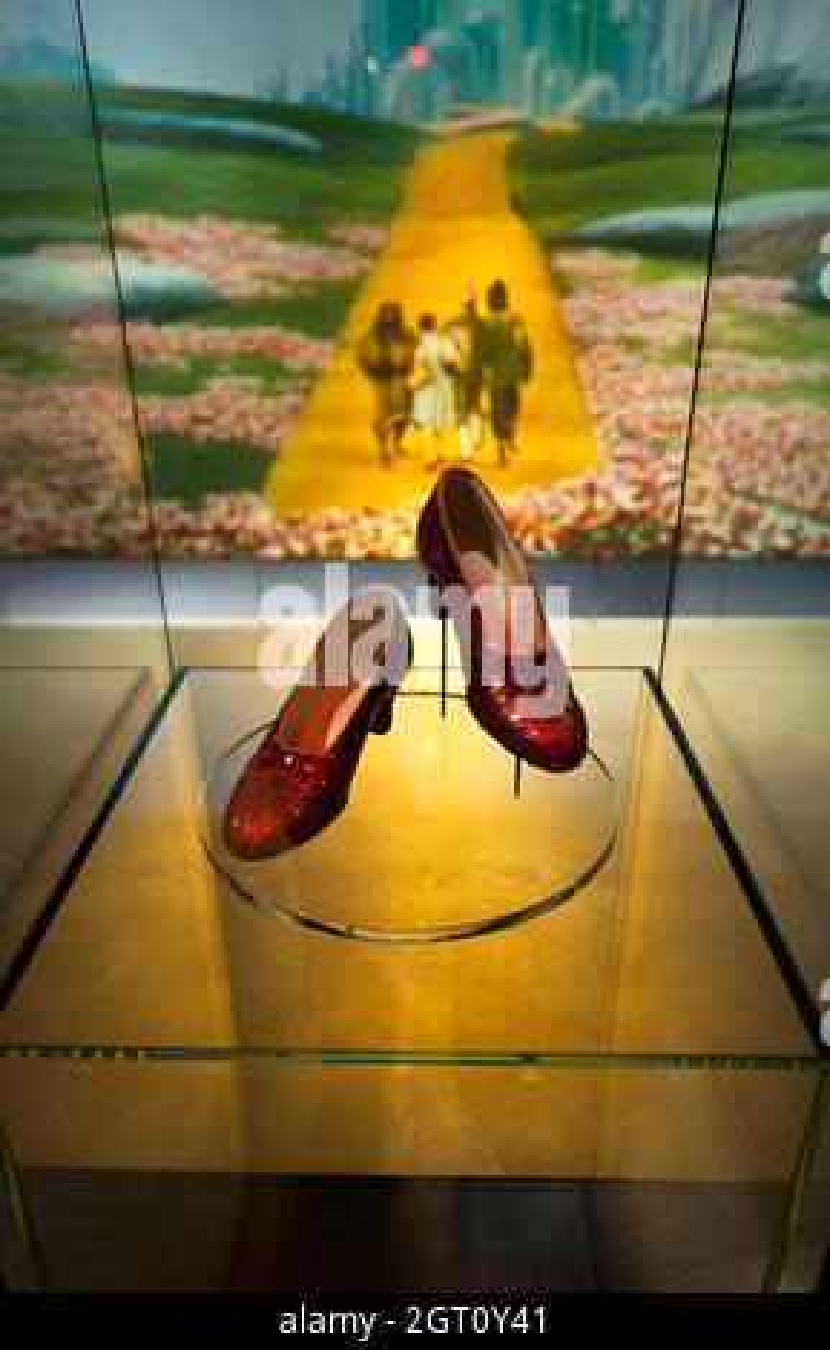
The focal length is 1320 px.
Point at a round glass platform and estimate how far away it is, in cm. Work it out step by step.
Pixel: (429, 834)
Endpoints: (208, 854), (616, 817)
Span in the image = √((616 - 208)² + (854 - 817)²) = 410 px
True span ≈ 30.6 cm
Distance = focal length × true span / span in the image = 1320 × 30.6 / 410 = 98.5 cm
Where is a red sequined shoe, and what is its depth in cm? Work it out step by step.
Pixel: (501, 624)
Endpoints: (443, 472), (558, 771)
Span in the image = √((558 - 443)² + (771 - 472)²) = 320 px
True span ≈ 24.6 cm
Distance = focal length × true span / span in the image = 1320 × 24.6 / 320 = 101.5 cm
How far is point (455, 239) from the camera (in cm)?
150.2
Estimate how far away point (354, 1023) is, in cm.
83.9
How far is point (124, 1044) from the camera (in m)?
0.81
